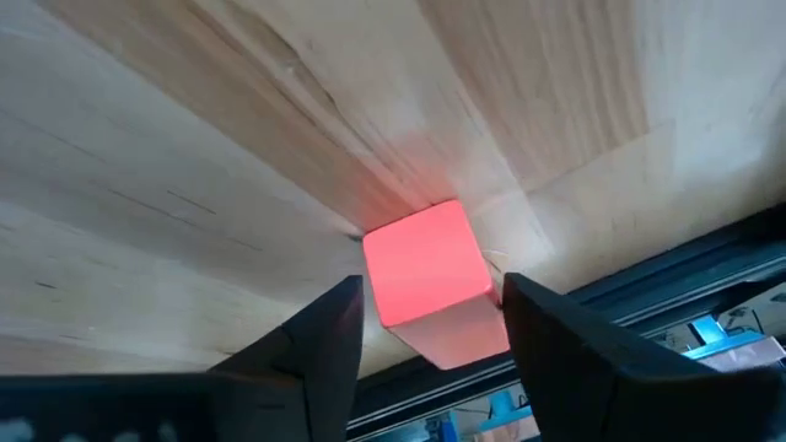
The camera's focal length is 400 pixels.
the red block from gripper fingertips: 1.1 centimeters
